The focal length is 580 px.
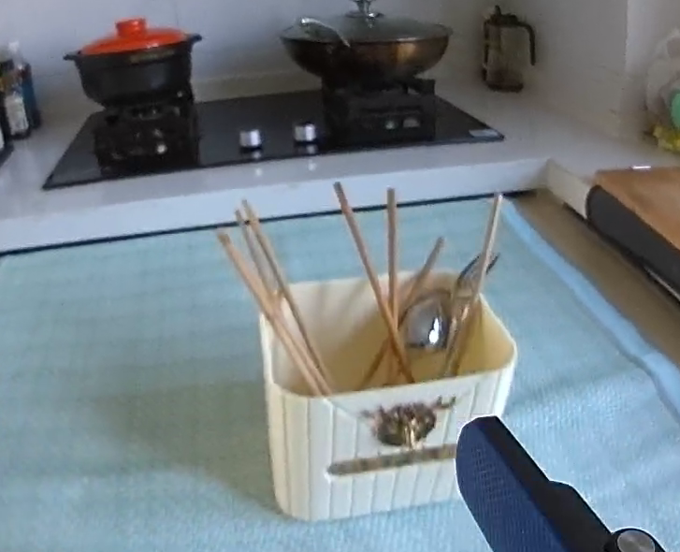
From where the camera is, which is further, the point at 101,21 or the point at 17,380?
the point at 101,21

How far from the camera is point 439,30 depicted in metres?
0.962

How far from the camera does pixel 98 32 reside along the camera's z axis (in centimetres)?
111.0

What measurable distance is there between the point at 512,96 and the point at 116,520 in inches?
44.80

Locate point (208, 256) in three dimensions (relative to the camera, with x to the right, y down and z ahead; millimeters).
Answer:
(-168, -24, 724)

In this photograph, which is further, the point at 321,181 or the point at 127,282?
the point at 321,181

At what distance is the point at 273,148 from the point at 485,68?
67.4 centimetres

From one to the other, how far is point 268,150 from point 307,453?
24.47 inches

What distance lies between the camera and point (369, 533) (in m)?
0.381

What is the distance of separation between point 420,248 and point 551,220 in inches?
9.01

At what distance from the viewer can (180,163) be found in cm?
85.9

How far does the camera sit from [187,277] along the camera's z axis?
0.679 metres

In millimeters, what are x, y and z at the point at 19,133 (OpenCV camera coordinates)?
(-659, -301, 1045)

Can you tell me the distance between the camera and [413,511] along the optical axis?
0.402 m

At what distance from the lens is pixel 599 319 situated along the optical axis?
600 millimetres

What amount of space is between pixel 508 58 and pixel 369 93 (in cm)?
46.4

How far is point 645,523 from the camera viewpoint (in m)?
0.372

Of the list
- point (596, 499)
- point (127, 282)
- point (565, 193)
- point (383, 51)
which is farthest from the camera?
point (383, 51)

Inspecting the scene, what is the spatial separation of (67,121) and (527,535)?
1281 mm

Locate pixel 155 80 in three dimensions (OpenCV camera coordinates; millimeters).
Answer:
(-304, -333, 905)

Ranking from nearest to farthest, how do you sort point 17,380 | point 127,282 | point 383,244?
point 17,380
point 127,282
point 383,244

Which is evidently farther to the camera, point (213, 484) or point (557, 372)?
point (557, 372)

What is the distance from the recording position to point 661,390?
1.613 feet
